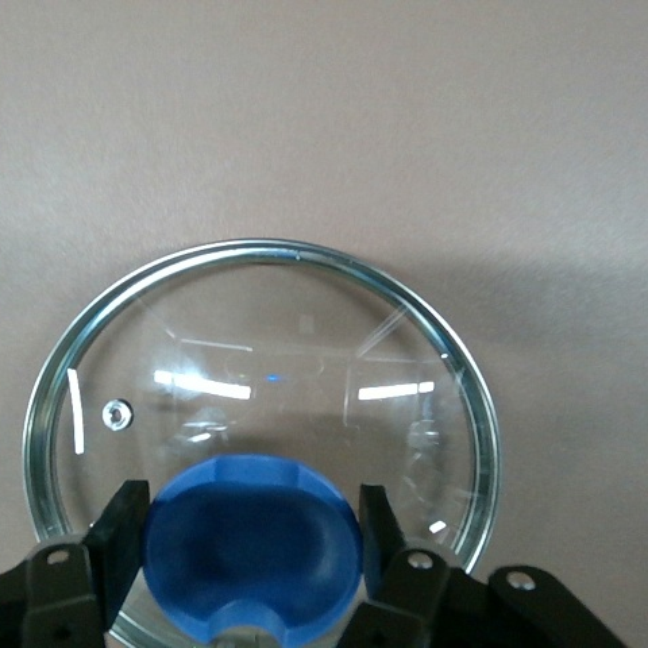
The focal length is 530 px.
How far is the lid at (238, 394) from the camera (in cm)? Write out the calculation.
Real size ≈ 16.5 cm
Edge pixels: (38, 380), (493, 413)
Apparent size = √((493 − 38)² + (413 − 380)²) = 456 px
Distance = focal length × real size ÷ apparent size = 530 × 16.5 ÷ 456 = 19.2 cm
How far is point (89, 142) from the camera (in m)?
0.192
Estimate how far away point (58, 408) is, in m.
0.188
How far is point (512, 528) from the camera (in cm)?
21.2
